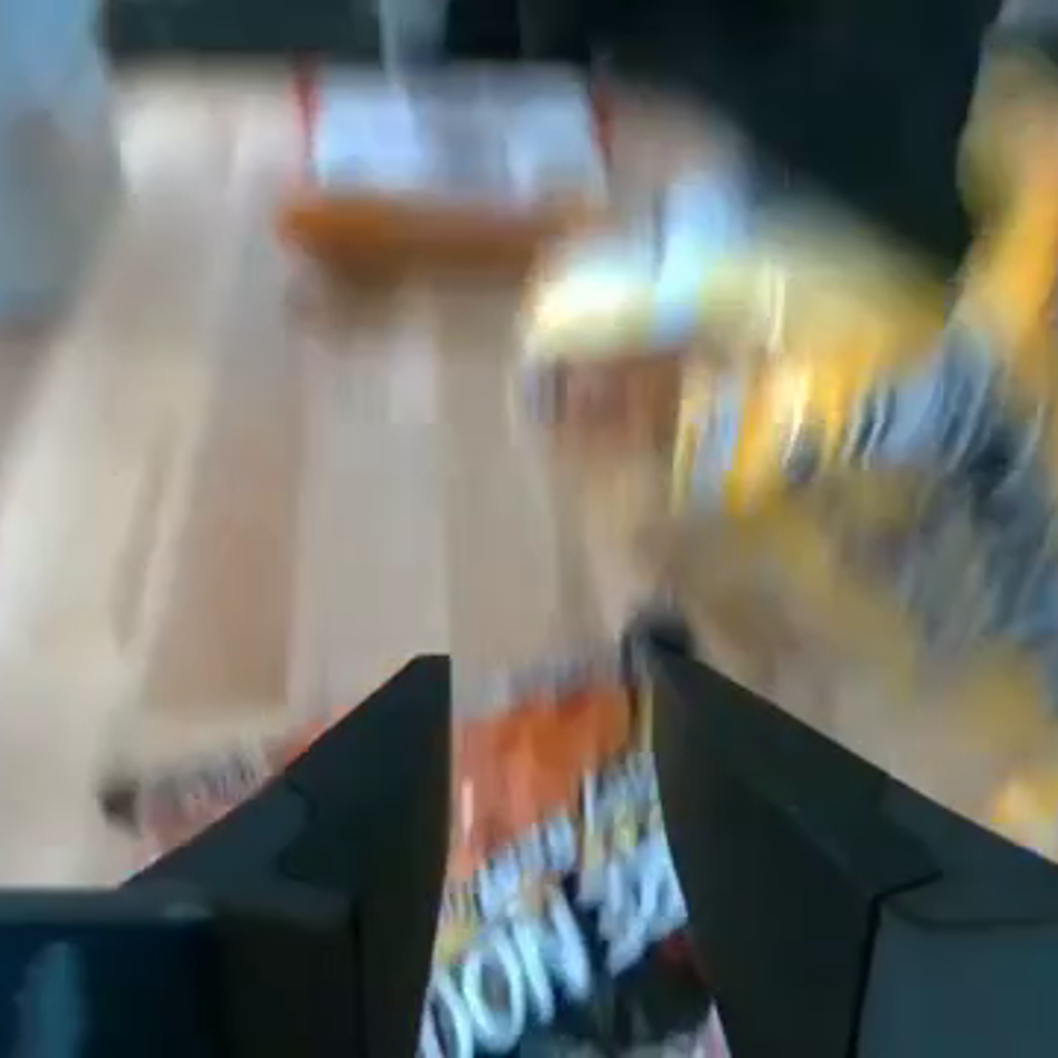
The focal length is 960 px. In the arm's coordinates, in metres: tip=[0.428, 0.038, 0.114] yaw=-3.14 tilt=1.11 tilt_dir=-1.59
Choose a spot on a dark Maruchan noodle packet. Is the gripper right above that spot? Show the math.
Dark Maruchan noodle packet: at (568, 980)
Where the gripper would land: (520, 985)
Gap right in the image ~ 0.009 m
Gap up in the image ~ 0.001 m
Image right, in the arm's axes = (cos(yaw), sin(yaw)) = (cos(-3.14), sin(-3.14)) = (-1.000, -0.002)
Image up, in the arm's axes = (-sin(yaw), cos(yaw)) = (0.002, -1.000)
Move = gap right * image right + gap up * image up = 0.009 * (-1.000, -0.002) + 0.001 * (0.002, -1.000) = (-0.009, -0.001) m
Target = tip + move = (0.428, 0.038) + (-0.009, -0.001) = (0.419, 0.037) m
Distance to move = sqrt((-0.009)**2 + (-0.001)**2) = 0.009 m
Lined up (within 0.02 m)? 0.009 < 0.02, so yes
